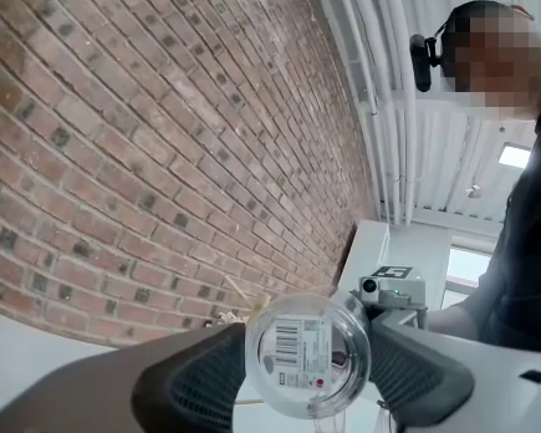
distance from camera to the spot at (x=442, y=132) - 53 inches
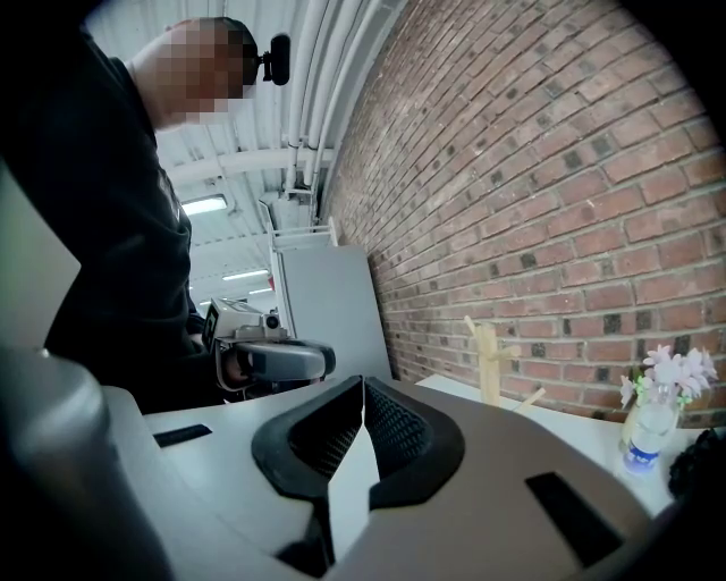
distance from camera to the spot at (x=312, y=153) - 50 inches
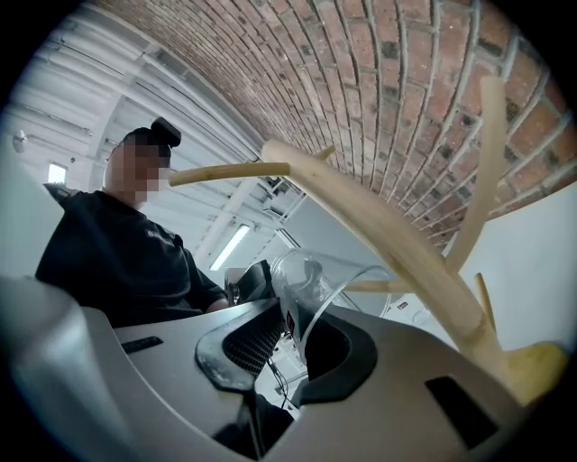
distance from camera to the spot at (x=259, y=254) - 165 inches
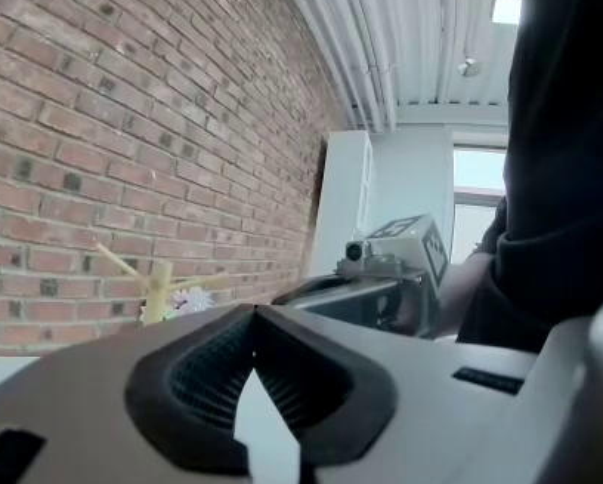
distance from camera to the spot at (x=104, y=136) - 13 inches
